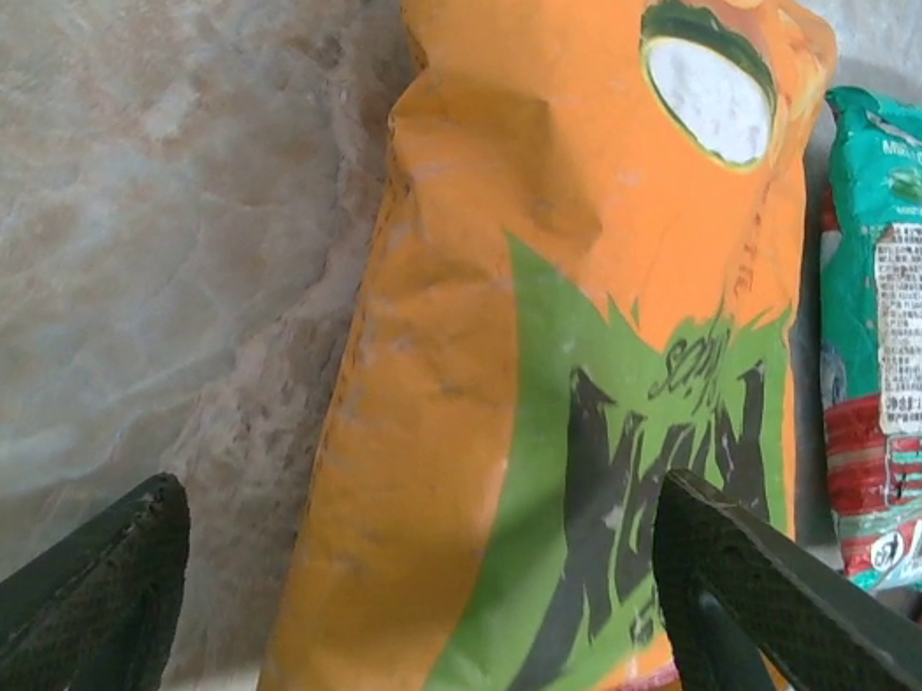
<question>In a depth image where larger numbers mean farther from the camera, which would have the smaller value, the orange-green Krax packet at pixel (555, 289) or the teal packet at pixel (907, 357)?</question>
<answer>The orange-green Krax packet.</answer>
<question>Which direction, left or right, is a sideways-moving arm going if it passes over the orange-green Krax packet at pixel (555, 289) before the teal packet at pixel (907, 357)?</question>
<answer>Right.</answer>
<question>If the orange-green Krax packet at pixel (555, 289) and the teal packet at pixel (907, 357) swapped places, would the orange-green Krax packet at pixel (555, 289) end up closer to the camera than it is now?</question>
<answer>No.</answer>
<question>Drawing a vertical divider line midway between the teal packet at pixel (907, 357) and the orange-green Krax packet at pixel (555, 289), which side of it is the teal packet at pixel (907, 357) on, right or left?</question>
<answer>Right.</answer>
